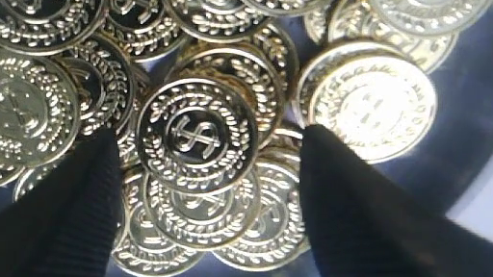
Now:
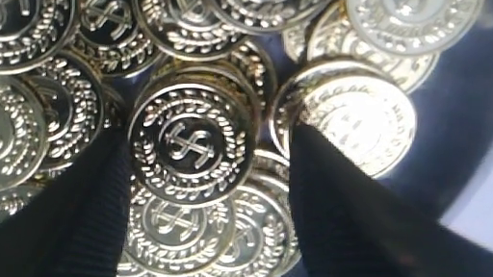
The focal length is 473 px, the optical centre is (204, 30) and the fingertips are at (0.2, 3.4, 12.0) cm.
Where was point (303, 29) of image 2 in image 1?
[324, 11]
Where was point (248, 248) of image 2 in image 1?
[274, 224]
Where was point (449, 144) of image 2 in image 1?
[469, 123]
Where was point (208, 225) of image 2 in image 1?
[234, 201]
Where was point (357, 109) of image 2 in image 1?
[378, 88]
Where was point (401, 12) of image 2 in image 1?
out of view
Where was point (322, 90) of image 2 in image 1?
[343, 71]
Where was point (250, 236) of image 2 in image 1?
[275, 211]
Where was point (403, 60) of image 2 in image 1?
[423, 40]
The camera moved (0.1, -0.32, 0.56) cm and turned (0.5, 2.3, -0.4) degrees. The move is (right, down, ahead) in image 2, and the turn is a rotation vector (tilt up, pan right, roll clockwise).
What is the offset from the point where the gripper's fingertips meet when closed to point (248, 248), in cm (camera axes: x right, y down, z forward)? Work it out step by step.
Same point in image 1: (274, 224)
Lens distortion: small
With the camera's turn undone = (274, 224) rotated by (-0.5, -2.3, 0.4) degrees = (254, 228)
Parallax in y = 228 − 248 = -20 px
Pixels from centre = 228 − 30 = 198 px
Depth = (focal length × move down − pixels from centre × move ahead) ÷ parallax = (473 × (-0.32) − 198 × 0.56) ÷ (-20) = (-151.36 − 110.88) ÷ (-20) = -262.24 ÷ (-20) = 13.1 cm
Right of the camera = (x − centre x) × depth ÷ focal length = (248 − 204) × 13.1 ÷ 473 = 1.2 cm
Down from the camera = (y − centre y) × depth ÷ focal length = (248 − 30) × 13.1 ÷ 473 = 6.0 cm
Offset = (right, down, depth) − fingertips = (1.2, 6.0, 13.1) − (0.2, 3.4, 12.0) = (1.0, 2.6, 1.1) cm
Between the fingers? no
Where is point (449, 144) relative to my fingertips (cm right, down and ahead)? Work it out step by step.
Same point in image 1: (469, 123)
Lens distortion: small
With the camera's turn undone = (469, 123) rotated by (-0.5, -2.3, 0.4) degrees = (444, 127)
Parallax in y = 127 − 144 = -17 px
Pixels from centre = 127 − 30 = 97 px
Depth = (focal length × move down − pixels from centre × move ahead) ÷ parallax = (473 × (-0.32) − 97 × 0.56) ÷ (-17) = (-151.36 − 54.32) ÷ (-17) = -205.68 ÷ (-17) = 12.1 cm
Right of the camera = (x − centre x) × depth ÷ focal length = (449 − 204) × 12.1 ÷ 473 = 6.3 cm
Down from the camera = (y − centre y) × depth ÷ focal length = (144 − 30) × 12.1 ÷ 473 = 2.9 cm
Offset = (right, down, depth) − fingertips = (6.3, 2.9, 12.1) − (0.2, 3.4, 12.0) = (6.1, -0.5, 0.1) cm
Between the fingers? no
